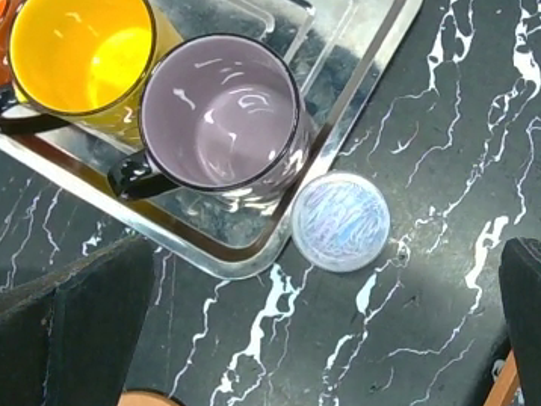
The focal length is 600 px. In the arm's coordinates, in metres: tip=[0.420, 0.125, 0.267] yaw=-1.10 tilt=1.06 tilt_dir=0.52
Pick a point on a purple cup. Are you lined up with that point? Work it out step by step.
Purple cup: pixel (224, 121)
Spot straight below the gripper: (363, 269)
Error right in the image ≈ -0.095 m
Error up in the image ≈ 0.100 m
Image right, in the arm's axes = (cos(yaw), sin(yaw)) = (cos(-1.10), sin(-1.10)) = (0.454, -0.891)
Image up, in the arm's axes = (-sin(yaw), cos(yaw)) = (0.891, 0.454)
Move = error right * image right + error up * image up = -0.095 * (0.454, -0.891) + 0.100 * (0.891, 0.454) = (0.046, 0.130) m
Target = tip + move = (0.420, 0.125) + (0.046, 0.130) = (0.466, 0.255) m
Length of the move = sqrt(0.046^2 + 0.130^2) = 0.138 m
Lined up (within 0.02 m)? 0.138 >= 0.02, so no
